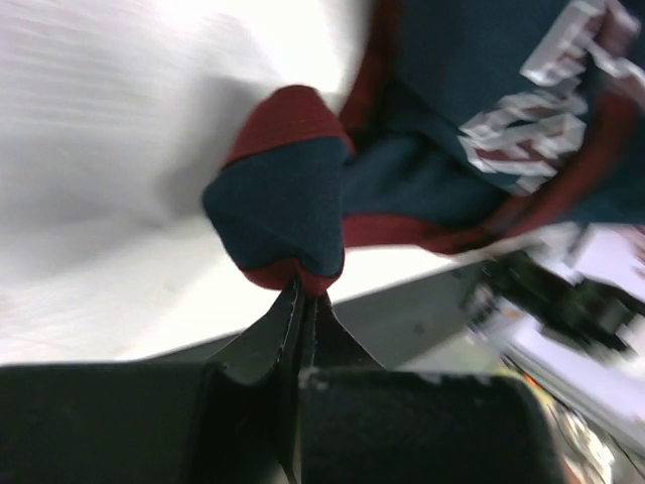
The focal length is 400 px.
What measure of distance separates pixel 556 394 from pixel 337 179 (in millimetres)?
827

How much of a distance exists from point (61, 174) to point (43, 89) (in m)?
0.028

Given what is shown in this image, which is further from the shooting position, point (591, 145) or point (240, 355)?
point (591, 145)

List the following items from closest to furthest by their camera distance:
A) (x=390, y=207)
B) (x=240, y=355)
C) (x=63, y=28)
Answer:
(x=240, y=355), (x=63, y=28), (x=390, y=207)

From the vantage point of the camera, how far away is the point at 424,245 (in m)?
0.249

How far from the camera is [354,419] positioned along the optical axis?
0.031m

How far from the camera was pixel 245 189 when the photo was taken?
127 millimetres

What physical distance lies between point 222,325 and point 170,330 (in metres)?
0.031

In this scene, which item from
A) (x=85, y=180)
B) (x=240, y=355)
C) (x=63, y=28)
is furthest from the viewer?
(x=85, y=180)

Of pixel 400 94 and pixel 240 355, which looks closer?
pixel 240 355

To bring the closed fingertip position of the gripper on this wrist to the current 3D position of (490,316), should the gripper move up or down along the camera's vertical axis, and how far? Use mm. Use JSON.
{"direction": "down", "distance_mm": 82}

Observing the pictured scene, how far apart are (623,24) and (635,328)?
1.162 ft

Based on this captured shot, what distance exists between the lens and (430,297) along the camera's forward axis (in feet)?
1.318

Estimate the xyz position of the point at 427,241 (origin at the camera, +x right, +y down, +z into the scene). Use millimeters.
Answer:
(66, -3, 245)

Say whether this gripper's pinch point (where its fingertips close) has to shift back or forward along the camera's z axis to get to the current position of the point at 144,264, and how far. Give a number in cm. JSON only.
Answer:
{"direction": "forward", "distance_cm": 2.3}

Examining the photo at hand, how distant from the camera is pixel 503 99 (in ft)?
0.530

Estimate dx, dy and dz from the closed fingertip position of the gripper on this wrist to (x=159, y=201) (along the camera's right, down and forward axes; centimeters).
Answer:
(-6.1, -3.6, 1.2)

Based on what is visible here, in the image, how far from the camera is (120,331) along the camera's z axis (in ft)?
0.597

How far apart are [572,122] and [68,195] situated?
215 mm

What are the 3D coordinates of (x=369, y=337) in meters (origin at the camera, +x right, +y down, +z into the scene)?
(0.044, 0.081, 0.356)

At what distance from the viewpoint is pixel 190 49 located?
0.459 ft

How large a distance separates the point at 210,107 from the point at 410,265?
228 millimetres

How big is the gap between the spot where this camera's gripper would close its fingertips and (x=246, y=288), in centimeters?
8.1

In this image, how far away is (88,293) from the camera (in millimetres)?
162

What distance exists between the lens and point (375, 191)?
0.191 m

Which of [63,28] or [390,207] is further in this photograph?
[390,207]

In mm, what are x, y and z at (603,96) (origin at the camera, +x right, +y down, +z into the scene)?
(131, -70, 182)
